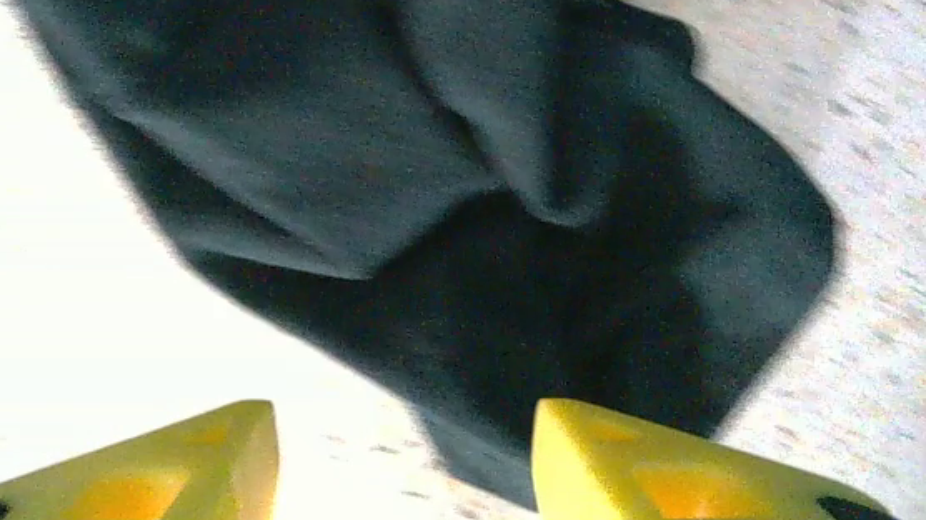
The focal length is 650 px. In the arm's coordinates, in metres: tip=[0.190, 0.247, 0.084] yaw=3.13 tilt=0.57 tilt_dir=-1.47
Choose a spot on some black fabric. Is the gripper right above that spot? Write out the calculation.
Black fabric: pixel (328, 9)
Spot straight below the gripper: (418, 380)
Error right in the picture ≈ -0.016 m
Error up in the picture ≈ 0.074 m
Picture right, in the arm's axes = (cos(yaw), sin(yaw)) = (cos(3.13), sin(3.13)) = (-1.000, 0.012)
Picture up, in the arm's axes = (-sin(yaw), cos(yaw)) = (-0.012, -1.000)
Move = error right * picture right + error up * picture up = -0.016 * (-1.000, 0.012) + 0.074 * (-0.012, -1.000) = (0.015, -0.074) m
Goal = tip + move = (0.190, 0.247) + (0.015, -0.074) = (0.205, 0.173) m
Distance to move = sqrt(0.015^2 + (-0.074)^2) = 0.076 m
Lined up (within 0.02 m)? 0.076 >= 0.02, so no
